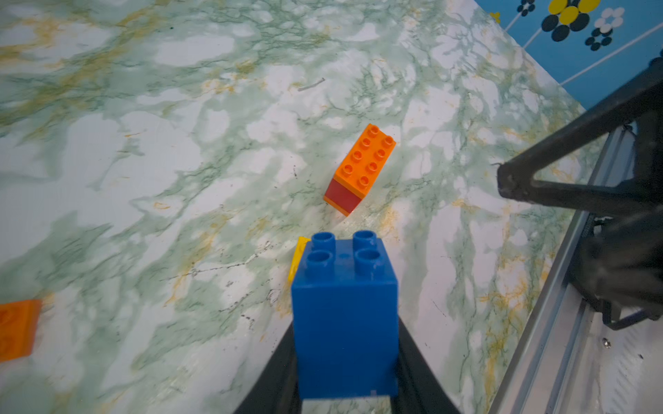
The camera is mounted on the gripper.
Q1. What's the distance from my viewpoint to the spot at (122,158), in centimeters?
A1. 20.0cm

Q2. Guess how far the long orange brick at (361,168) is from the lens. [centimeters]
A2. 20.0cm

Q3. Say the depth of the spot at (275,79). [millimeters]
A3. 277mm

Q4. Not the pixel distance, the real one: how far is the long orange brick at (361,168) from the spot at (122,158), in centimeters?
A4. 20.8cm

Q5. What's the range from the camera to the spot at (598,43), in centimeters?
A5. 45.5cm

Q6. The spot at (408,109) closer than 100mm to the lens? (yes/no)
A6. No

